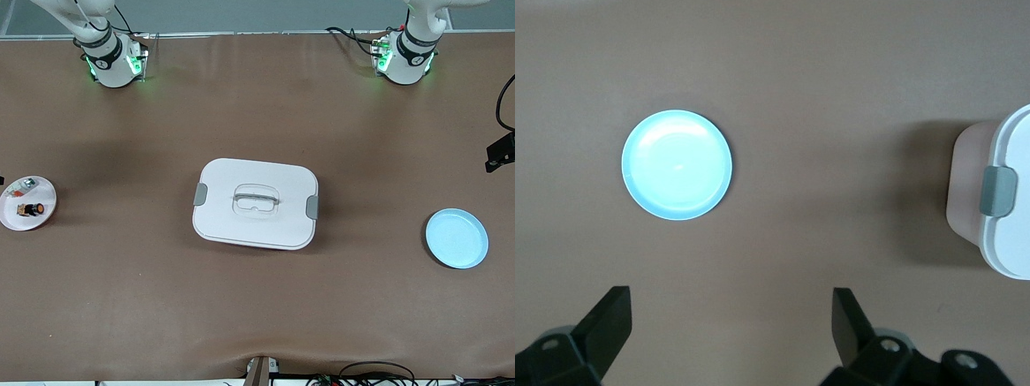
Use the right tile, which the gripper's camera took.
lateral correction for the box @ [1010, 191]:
Right.
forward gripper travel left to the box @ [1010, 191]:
28 centimetres.
